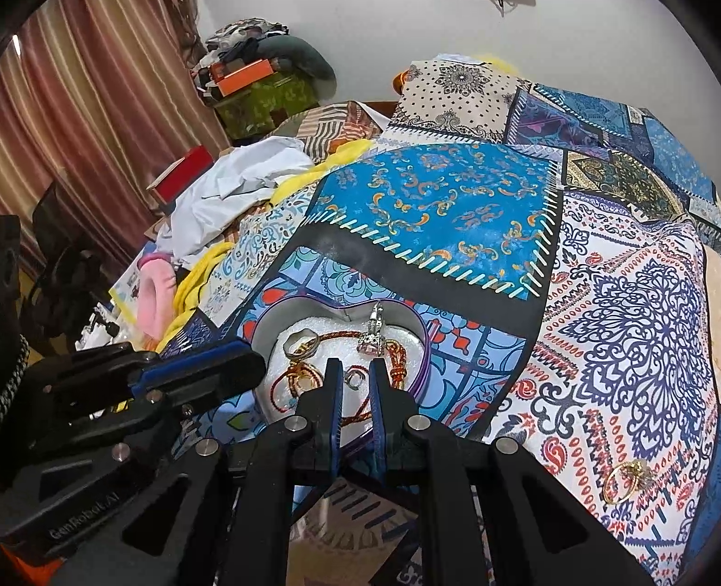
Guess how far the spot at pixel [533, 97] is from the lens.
0.392 metres
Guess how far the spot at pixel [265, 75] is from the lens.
1.057 metres
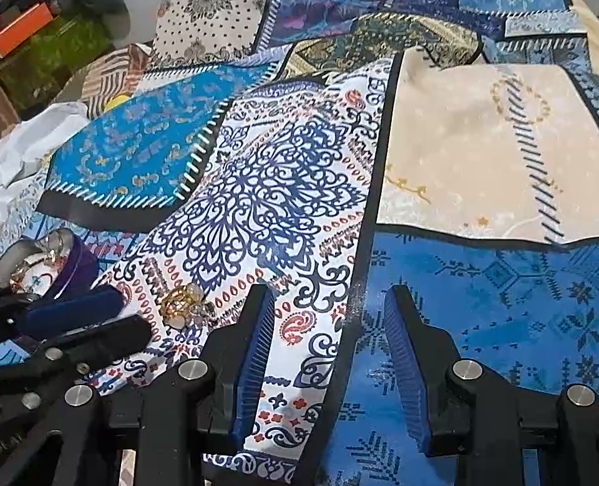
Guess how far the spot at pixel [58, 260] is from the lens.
0.260 metres
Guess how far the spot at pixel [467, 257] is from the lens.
0.177 metres
